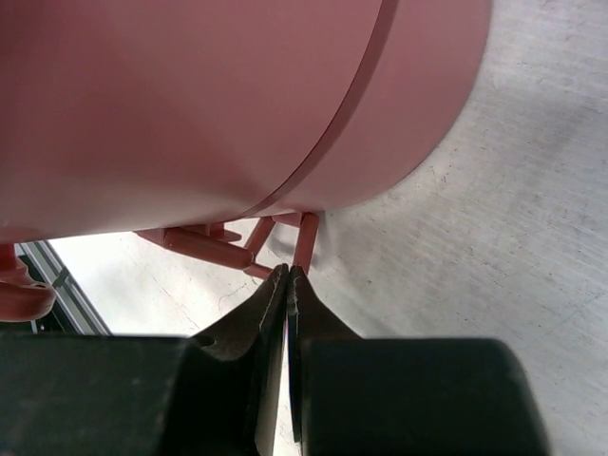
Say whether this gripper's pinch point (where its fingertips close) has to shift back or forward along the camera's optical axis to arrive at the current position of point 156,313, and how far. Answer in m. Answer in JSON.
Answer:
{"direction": "forward", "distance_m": 0.136}

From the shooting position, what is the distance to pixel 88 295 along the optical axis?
36.6cm

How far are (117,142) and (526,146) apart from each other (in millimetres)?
120

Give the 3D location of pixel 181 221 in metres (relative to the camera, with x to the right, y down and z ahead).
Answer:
(-0.035, -0.003, 0.106)

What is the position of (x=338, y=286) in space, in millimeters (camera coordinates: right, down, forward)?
(16, 25, 174)

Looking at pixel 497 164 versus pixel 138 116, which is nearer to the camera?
pixel 138 116

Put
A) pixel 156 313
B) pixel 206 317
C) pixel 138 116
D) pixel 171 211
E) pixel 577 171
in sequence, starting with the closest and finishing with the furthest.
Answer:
pixel 138 116
pixel 171 211
pixel 577 171
pixel 206 317
pixel 156 313

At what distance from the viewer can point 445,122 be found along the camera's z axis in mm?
129

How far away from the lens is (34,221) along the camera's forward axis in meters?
0.070

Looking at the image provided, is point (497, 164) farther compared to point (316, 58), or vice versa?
point (497, 164)

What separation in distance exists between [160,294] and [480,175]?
0.235 meters

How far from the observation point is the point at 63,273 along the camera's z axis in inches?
16.77

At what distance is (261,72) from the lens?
2.69 inches

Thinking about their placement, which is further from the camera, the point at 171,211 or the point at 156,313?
the point at 156,313

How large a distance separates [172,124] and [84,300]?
414 millimetres

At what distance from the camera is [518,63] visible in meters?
0.120

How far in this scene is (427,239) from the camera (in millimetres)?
145

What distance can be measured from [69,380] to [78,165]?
0.043 metres

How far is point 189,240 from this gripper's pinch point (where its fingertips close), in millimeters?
44

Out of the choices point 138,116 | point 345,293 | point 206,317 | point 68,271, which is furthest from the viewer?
point 68,271

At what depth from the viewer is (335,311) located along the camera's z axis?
17.7 cm

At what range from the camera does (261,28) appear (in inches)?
2.46

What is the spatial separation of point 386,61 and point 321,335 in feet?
0.210

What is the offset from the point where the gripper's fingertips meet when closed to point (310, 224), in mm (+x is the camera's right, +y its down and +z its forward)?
(9, -21, 19)

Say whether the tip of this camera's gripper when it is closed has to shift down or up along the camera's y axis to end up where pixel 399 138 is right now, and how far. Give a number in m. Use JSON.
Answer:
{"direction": "up", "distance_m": 0.046}

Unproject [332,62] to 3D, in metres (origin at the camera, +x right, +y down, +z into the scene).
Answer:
(0.006, -0.035, 0.077)

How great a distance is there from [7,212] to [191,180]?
0.107 feet
